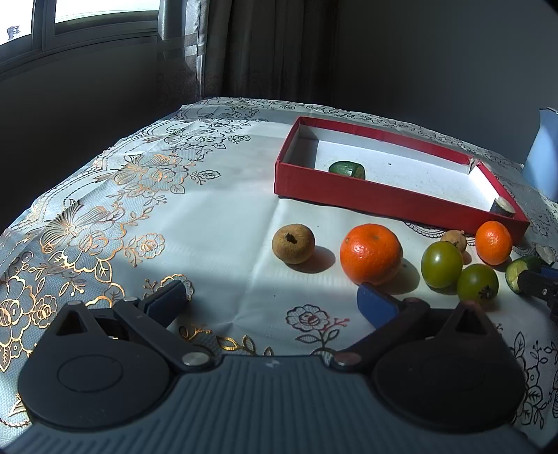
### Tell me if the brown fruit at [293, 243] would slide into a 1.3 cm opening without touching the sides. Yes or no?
No

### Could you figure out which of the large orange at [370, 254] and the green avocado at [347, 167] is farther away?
The green avocado

